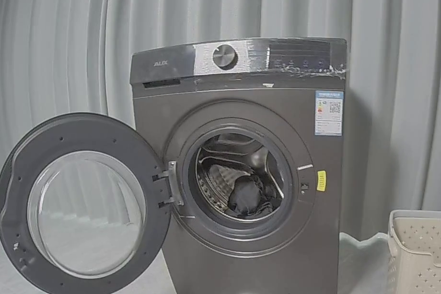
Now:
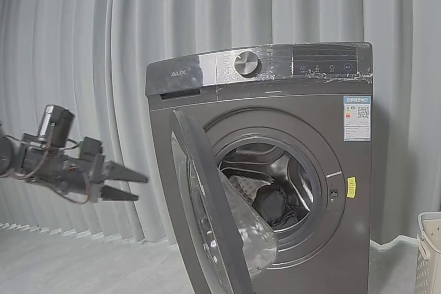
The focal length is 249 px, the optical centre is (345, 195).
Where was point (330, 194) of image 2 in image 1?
[301, 187]
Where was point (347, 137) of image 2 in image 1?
[318, 132]
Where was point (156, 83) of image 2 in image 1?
[140, 72]
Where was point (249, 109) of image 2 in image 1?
[226, 100]
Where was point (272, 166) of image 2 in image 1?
[252, 157]
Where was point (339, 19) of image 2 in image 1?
[326, 15]
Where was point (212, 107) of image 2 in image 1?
[190, 97]
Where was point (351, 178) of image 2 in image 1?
[322, 171]
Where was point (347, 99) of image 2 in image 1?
[319, 93]
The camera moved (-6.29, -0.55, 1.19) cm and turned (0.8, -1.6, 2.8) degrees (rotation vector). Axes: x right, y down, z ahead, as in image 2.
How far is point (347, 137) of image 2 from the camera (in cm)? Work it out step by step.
Match in image 1: (318, 132)
Lens distortion: small
Without the rotation = (318, 132) rotated by (-0.8, 1.6, -2.8) degrees = (322, 137)
Disparity in x = 322 − 347 = -25 px
Pixels from centre = 322 − 345 = -23 px
Depth = (focal length × move right − pixels from centre × move ahead) / disparity = (249 × (-6.29) − (-23) × 1.19) / (-25) = (-1566.21 − (-27.37)) / (-25) = -1538.84 / (-25) = 61.6 cm
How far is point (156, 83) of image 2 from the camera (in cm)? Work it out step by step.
Match in image 1: (140, 72)
Lens distortion: too large to triangulate
Depth by eye ≈ 51.3 cm
